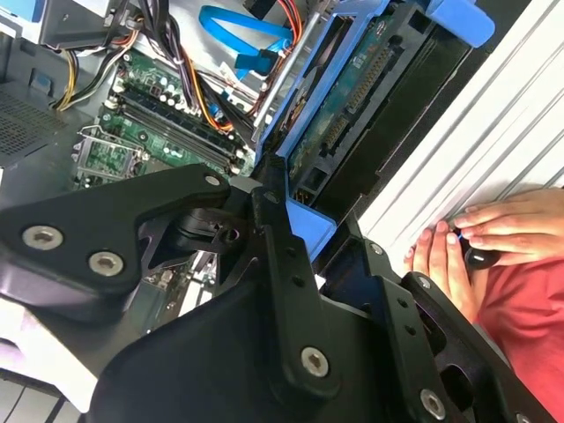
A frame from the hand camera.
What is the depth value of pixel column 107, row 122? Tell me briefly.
Approximately 15.5 inches.
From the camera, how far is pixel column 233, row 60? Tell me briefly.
About 14.9 inches from the camera.
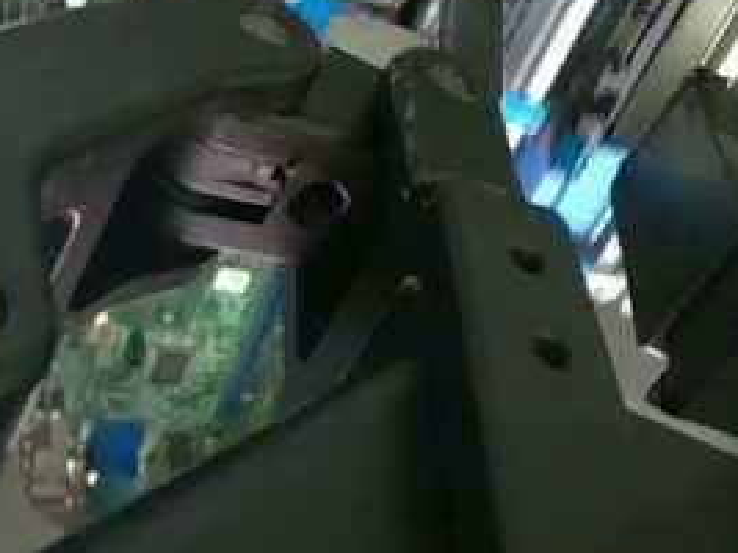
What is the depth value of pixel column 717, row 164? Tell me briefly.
Approximately 5.1 inches.
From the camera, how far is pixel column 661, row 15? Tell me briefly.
About 9.0 inches from the camera.
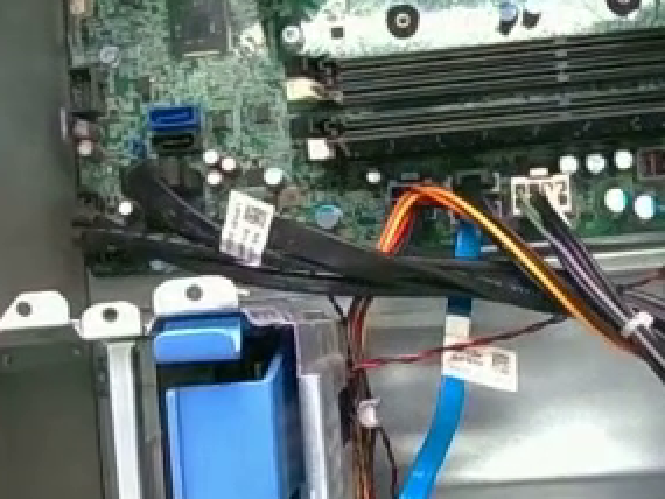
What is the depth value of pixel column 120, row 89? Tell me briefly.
Approximately 13.3 inches.
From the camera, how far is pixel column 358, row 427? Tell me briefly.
About 10.4 inches from the camera.
